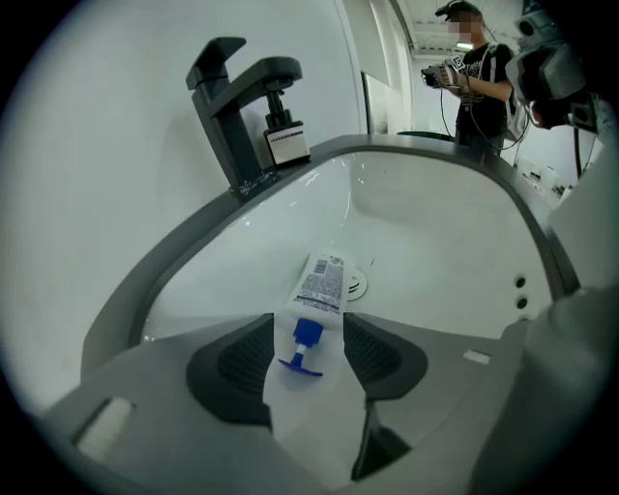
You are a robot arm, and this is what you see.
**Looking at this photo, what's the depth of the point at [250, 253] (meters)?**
Depth: 0.178 m.

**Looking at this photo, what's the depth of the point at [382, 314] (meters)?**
Depth: 0.182 m.

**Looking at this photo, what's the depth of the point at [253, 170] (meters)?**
Depth: 0.182 m.

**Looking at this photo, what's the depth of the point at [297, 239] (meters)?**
Depth: 0.229 m.

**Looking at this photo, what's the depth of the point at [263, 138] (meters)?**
Depth: 0.241 m.

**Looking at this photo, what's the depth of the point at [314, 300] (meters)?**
Depth: 0.171 m.

